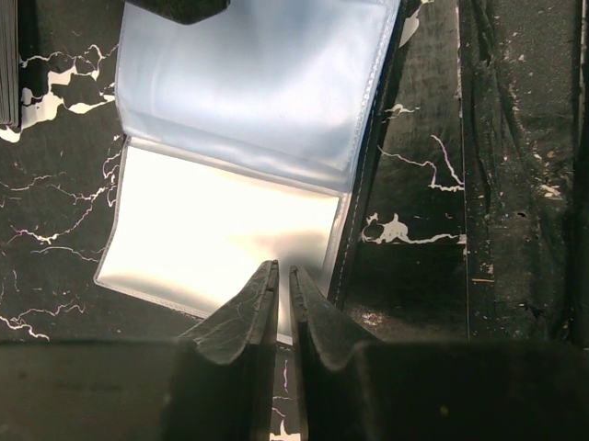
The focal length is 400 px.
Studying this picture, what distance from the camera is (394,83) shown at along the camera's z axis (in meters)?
0.128

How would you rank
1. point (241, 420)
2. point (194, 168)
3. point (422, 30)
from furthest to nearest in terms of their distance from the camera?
point (194, 168)
point (422, 30)
point (241, 420)

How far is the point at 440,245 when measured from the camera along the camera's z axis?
5.34 inches

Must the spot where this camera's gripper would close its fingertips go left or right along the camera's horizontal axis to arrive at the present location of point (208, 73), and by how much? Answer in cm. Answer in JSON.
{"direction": "left", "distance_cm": 2.5}

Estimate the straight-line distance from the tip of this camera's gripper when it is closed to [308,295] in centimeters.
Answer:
4.4

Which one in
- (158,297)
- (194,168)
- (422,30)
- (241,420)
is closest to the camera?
(241,420)

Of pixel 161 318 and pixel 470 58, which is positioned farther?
pixel 161 318

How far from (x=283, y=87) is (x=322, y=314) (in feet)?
0.244

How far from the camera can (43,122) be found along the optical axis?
18.3 cm

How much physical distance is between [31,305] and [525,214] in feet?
0.812

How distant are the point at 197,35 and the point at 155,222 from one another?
0.077 metres

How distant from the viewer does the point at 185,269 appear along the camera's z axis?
0.555ft

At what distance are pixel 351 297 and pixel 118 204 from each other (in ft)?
0.357

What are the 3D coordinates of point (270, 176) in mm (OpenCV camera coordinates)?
(-9, -16, 144)

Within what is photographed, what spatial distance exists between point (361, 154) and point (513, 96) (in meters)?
0.049

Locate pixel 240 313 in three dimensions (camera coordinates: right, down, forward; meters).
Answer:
(-0.013, 0.022, 0.092)

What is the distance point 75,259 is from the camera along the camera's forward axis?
7.81 inches

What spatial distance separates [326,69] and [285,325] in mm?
97

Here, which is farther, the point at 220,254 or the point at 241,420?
the point at 220,254

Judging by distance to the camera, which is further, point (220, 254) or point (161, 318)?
point (161, 318)

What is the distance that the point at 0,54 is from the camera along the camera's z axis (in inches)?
6.62

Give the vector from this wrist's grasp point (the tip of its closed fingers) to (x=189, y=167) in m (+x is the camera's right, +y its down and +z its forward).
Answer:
(-0.037, -0.040, 0.006)

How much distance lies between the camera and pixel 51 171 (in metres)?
0.189

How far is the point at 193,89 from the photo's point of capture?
5.46 inches

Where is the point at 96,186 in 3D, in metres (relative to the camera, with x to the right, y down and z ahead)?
(-0.092, -0.016, 0.182)

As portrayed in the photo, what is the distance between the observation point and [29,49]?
0.576 feet

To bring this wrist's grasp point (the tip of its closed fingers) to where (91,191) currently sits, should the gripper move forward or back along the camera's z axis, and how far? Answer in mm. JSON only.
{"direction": "forward", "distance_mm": 35}
